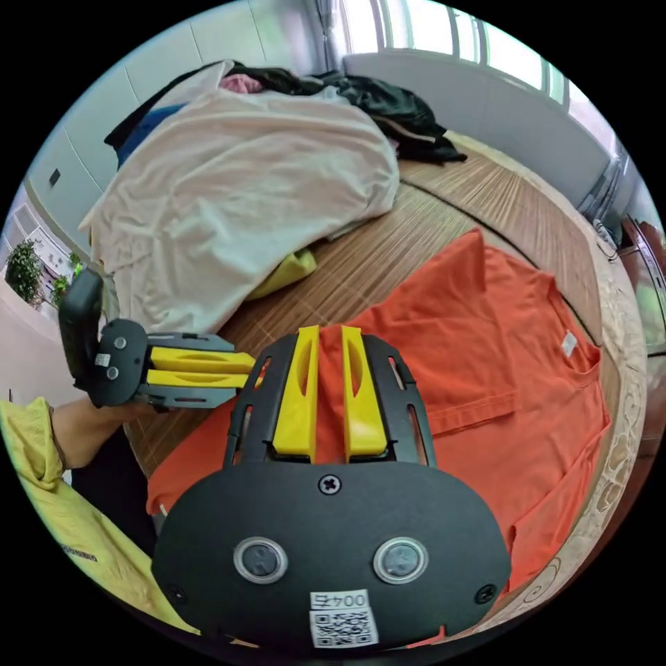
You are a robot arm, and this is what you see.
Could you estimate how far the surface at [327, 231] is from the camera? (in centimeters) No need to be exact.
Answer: It's about 28 centimeters away.
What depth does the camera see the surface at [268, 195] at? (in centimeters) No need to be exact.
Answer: It's 23 centimeters away.
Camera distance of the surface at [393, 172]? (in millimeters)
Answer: Somewhere near 274 millimeters.
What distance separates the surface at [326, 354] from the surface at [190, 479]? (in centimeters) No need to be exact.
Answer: Approximately 27 centimeters.
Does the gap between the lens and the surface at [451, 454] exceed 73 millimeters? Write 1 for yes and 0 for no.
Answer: 1
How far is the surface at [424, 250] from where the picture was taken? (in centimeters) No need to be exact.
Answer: It's 27 centimeters away.
